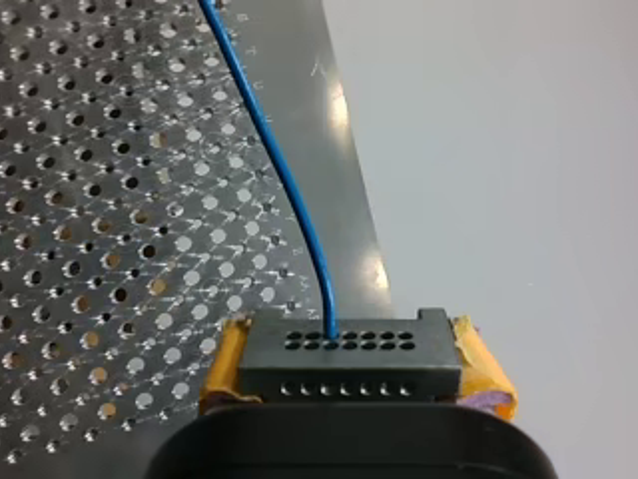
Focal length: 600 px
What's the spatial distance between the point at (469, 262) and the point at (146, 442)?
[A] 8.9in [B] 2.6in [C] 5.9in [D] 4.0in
A
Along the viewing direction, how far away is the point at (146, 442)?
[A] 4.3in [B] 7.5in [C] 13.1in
C
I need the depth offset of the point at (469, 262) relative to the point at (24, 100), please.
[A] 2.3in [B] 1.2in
A
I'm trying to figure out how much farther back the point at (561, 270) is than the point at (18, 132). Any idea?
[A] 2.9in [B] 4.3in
A
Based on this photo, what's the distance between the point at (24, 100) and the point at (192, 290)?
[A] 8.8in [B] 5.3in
B
